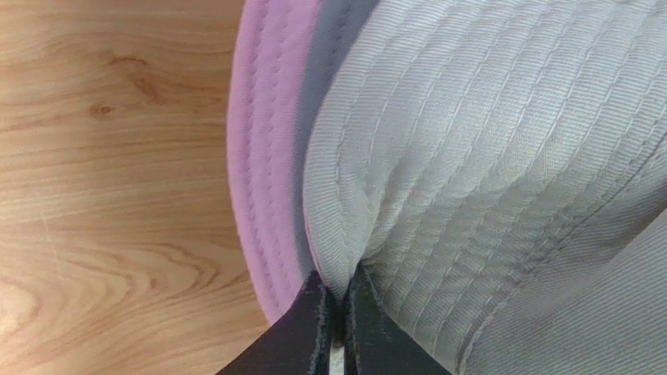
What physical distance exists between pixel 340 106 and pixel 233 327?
15.4 cm

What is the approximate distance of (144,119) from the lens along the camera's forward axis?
9.73 inches

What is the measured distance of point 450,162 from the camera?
0.530ft

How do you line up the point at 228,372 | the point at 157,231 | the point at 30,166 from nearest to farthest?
the point at 228,372 → the point at 30,166 → the point at 157,231

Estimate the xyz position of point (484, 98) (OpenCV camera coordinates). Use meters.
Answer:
(0.041, -0.024, 0.162)

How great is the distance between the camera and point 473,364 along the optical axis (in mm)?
174

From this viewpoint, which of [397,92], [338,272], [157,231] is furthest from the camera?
[157,231]

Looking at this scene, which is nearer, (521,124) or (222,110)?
(521,124)

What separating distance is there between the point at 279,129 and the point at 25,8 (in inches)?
5.69

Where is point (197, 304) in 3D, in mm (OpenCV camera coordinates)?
(-59, 51, 261)

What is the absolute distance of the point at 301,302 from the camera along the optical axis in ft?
0.374

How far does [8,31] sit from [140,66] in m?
0.048

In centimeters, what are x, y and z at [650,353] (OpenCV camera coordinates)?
(8.2, 4.3, 15.2)

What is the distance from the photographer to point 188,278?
0.259 m

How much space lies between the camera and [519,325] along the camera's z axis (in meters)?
0.172

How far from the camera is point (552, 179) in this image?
0.171 meters

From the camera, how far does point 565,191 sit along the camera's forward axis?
172 mm

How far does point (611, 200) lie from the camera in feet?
0.572

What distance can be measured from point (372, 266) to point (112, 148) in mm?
134

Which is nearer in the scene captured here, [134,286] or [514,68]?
[514,68]

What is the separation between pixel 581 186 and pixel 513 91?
0.035 m

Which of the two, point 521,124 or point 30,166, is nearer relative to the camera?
point 521,124

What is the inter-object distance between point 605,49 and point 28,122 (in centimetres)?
20.4
